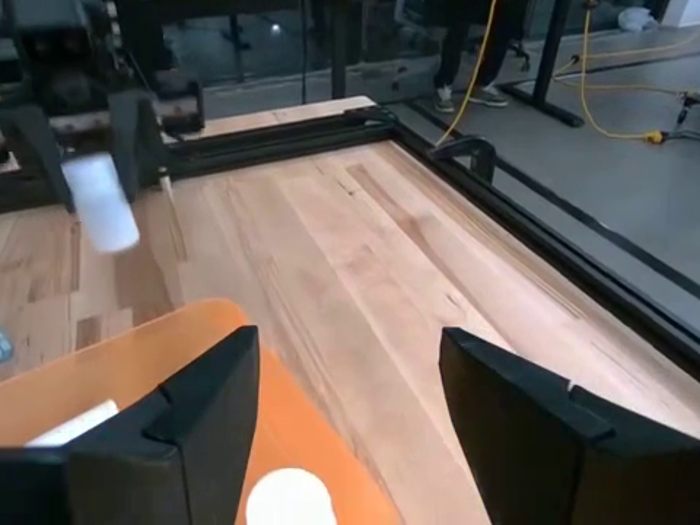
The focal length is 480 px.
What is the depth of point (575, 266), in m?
0.406
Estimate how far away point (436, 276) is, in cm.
42.1
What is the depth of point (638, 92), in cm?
340.9
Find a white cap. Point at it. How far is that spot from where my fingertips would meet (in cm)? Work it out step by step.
Where the fingertips would meet: at (358, 345), depth ~ 10.9 cm
White cap: at (104, 210), depth ~ 30.8 cm
Ahead = object depth - fingertip depth = 30.8 - 10.9 = 19.9 cm
Right of the fingertips ~ -14.6 cm
Down from the fingertips ~ -5.4 cm
Total distance = sqrt(ahead**2 + right**2 + down**2) = sqrt(19.9**2 + (-14.6)**2 + (-5.4)**2) = 25.3 cm
